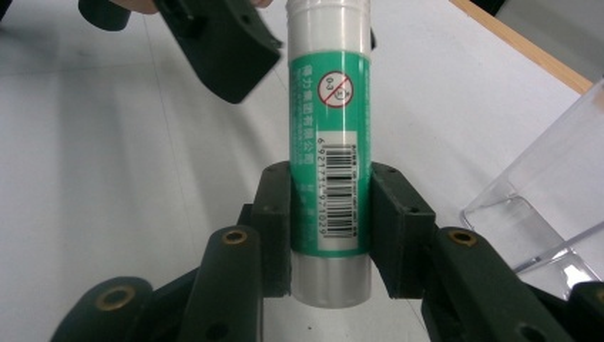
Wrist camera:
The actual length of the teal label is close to 5.7 cm.
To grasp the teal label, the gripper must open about 2.3 cm.
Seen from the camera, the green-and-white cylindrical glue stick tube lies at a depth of 8.7 cm.
